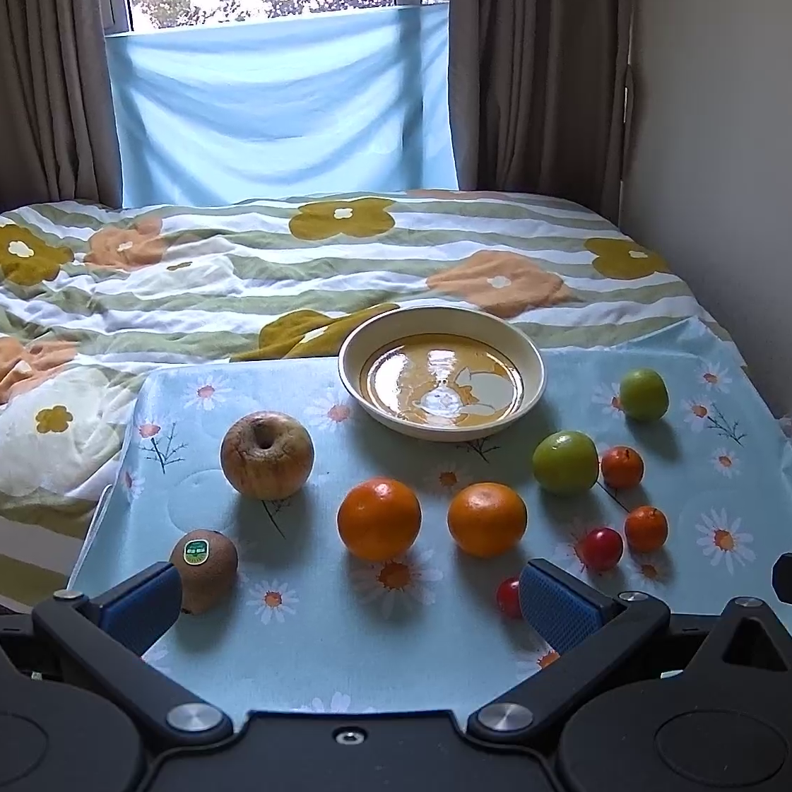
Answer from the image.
check: width of the yellowish apple < 200 mm?

Yes

The yellowish apple @ (x=267, y=456) and the flowered quilt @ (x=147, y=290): distance? Report lengths in mm. No need to be exact.

872

How distant is the empty cream bowl @ (x=528, y=374) from the light blue daisy cloth @ (x=288, y=636)? Report lengths in mm. No need to be exact.

332

Given the kiwi and the flowered quilt, return the one farther from the camera.

flowered quilt

